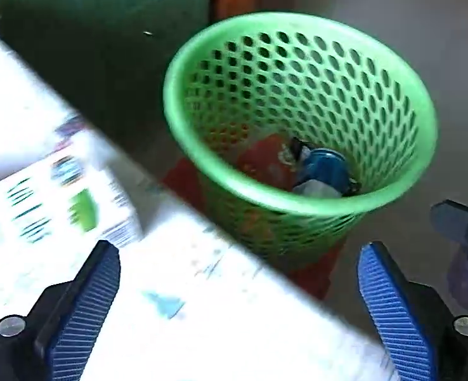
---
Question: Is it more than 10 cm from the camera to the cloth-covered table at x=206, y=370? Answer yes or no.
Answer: Yes.

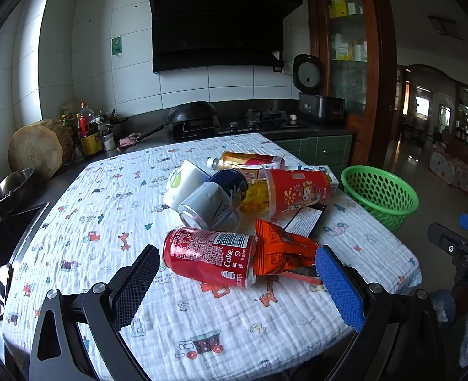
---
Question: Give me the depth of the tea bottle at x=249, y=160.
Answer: It's about 41.1 cm away.

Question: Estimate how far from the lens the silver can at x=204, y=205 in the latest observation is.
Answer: Around 26.2 cm.

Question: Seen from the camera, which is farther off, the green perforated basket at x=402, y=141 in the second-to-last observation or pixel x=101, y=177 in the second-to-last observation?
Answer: The green perforated basket at x=402, y=141 in the second-to-last observation is deeper.

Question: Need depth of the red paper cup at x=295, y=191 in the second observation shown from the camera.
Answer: That's 29.3 cm.

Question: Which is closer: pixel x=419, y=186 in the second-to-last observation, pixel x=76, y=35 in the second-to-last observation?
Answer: Pixel x=76, y=35 in the second-to-last observation is in front.

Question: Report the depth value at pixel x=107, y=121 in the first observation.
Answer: About 103.7 cm.

